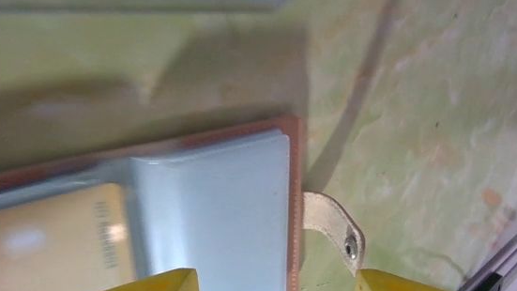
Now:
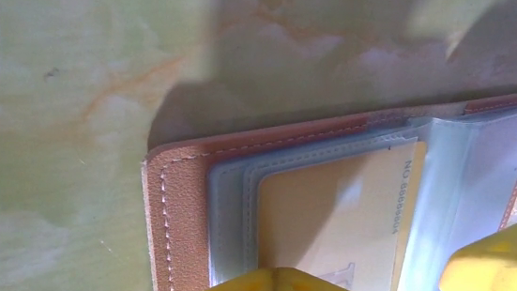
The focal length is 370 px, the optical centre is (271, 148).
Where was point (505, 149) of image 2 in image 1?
[253, 166]
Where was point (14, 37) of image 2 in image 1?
out of view
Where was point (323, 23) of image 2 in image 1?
out of view
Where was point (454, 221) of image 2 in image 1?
[213, 240]
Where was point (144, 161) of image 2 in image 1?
out of view
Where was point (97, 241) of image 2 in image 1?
out of view
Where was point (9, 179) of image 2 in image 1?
out of view
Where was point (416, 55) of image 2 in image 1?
[101, 100]
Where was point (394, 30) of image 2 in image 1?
[58, 83]
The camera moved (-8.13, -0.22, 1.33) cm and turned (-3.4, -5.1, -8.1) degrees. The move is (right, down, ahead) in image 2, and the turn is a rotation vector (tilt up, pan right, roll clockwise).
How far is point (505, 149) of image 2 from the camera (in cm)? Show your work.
Match in image 1: (253, 166)
Lens distortion: small
Without the rotation = (253, 166) rotated by (3.4, 5.1, 8.1) degrees = (285, 144)
Parallax in x = 285 - 505 = -220 px
Pixels from centre = 285 - 271 = 14 px
Depth = (focal length × move right - pixels from centre × move ahead) / parallax = (370 × (-8.13) - 14 × 1.33) / (-220) = (-3008.1 - 18.62) / (-220) = -3026.72 / (-220) = 13.8 cm
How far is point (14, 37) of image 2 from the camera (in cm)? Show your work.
Match in image 1: out of view, so can't triangulate
Estimated depth ≈ 5.6 cm
